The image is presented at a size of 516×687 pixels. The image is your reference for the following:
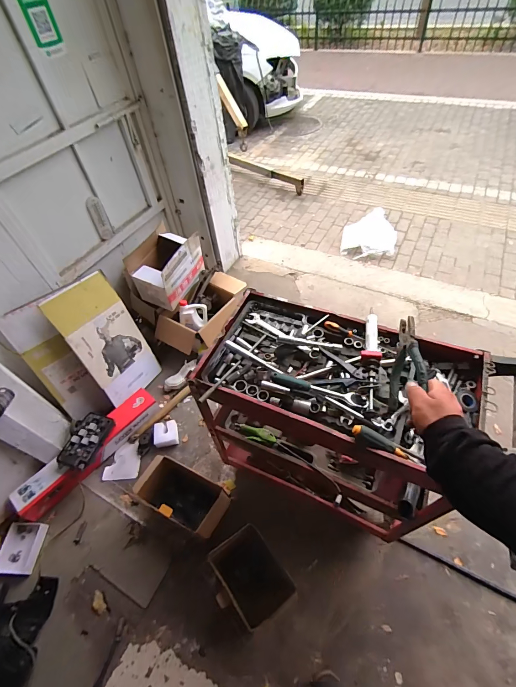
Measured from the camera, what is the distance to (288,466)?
1.340 metres

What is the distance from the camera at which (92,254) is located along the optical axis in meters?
1.687

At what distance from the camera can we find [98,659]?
1128 millimetres

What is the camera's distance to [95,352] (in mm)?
1518

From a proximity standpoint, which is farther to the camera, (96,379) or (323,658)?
(96,379)

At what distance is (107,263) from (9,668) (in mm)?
1659

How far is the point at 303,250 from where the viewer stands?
2547mm

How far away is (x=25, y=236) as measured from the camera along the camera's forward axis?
1378mm

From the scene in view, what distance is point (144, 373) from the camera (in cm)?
177.4

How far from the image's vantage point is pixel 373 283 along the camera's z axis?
7.609ft

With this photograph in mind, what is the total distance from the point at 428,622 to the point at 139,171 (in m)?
2.355

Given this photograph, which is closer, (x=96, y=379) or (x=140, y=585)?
(x=140, y=585)

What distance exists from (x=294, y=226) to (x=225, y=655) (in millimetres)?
2682

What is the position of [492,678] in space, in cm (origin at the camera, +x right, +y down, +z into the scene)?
(79.3, 113.4, 110.2)

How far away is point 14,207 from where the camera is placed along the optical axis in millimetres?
1313

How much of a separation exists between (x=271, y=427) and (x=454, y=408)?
0.694 meters

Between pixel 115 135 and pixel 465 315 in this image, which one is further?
pixel 465 315

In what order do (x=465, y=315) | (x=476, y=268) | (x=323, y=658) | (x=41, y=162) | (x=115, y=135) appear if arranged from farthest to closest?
(x=476, y=268)
(x=465, y=315)
(x=115, y=135)
(x=41, y=162)
(x=323, y=658)

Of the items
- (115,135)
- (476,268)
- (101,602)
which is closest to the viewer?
(101,602)

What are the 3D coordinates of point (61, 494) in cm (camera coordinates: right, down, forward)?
(-85.8, 66.0, 142.7)

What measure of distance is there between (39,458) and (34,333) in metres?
0.545

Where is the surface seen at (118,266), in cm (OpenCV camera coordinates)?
(-78.3, -43.3, 183.7)

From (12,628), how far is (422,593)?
145.5 cm
